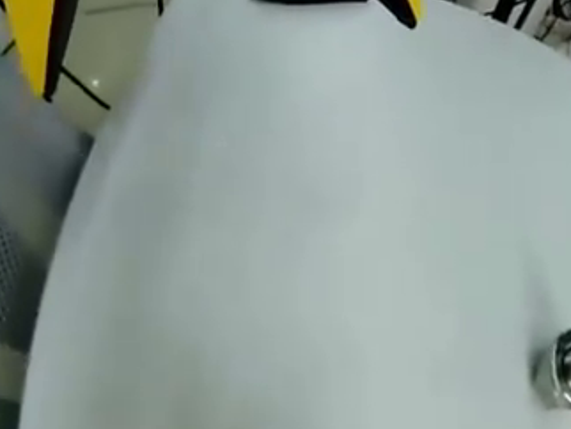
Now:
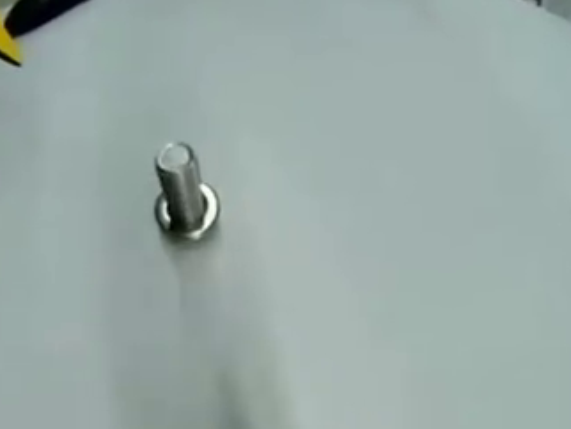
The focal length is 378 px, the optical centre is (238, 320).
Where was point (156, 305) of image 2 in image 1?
out of view
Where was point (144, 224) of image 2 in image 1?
[512, 358]
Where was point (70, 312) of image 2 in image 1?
out of view
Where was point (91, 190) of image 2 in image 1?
[447, 276]
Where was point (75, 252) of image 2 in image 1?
[428, 371]
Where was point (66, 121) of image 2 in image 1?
[389, 147]
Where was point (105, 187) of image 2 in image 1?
[465, 280]
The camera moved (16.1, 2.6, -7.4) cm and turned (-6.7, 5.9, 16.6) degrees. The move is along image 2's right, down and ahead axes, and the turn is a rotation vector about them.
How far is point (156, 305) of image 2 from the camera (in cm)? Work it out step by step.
Same point in image 1: out of view, so can't triangulate
Estimated depth ≈ 20.8 cm
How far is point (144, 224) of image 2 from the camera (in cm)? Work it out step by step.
Same point in image 1: (512, 358)
Lens distortion: too large to triangulate
Estimated depth ≈ 21.9 cm
